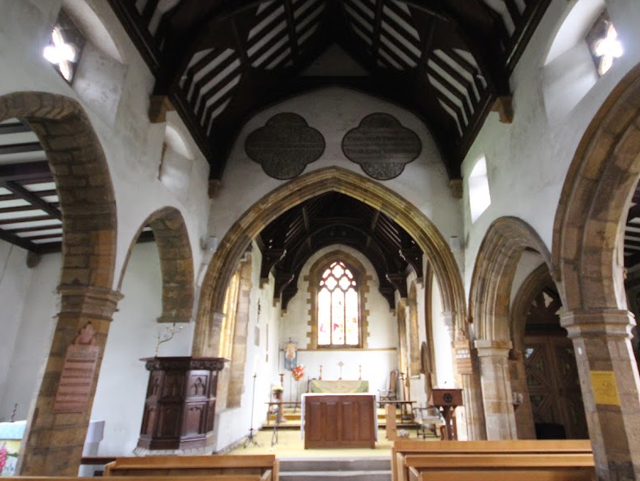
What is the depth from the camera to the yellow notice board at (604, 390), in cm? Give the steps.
Opposite edges: (601, 370), (607, 405)
Physical size parallel to the image plane ≈ 28.5 cm
Apparent size = √((607 - 601)² + (405 - 370)²) = 36 px
Focal length ≈ 470 px
Distance = focal length · physical size / apparent size = 470 · 28.5 / 36 = 372.1 cm
